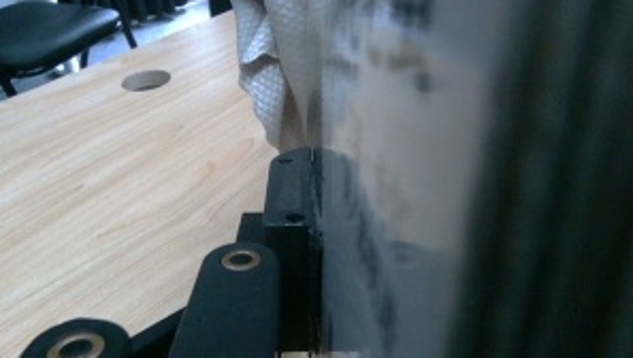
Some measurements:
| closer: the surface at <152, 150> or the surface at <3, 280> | surface at <3, 280> |
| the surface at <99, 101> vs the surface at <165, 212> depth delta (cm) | 12.7 |
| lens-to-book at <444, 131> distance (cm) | 4.7 |
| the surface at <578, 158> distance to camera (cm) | 4.1 |
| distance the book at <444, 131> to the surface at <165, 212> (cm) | 28.3 |
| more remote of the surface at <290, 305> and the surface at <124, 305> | surface at <124, 305> |
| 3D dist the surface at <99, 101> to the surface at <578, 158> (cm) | 45.9 |
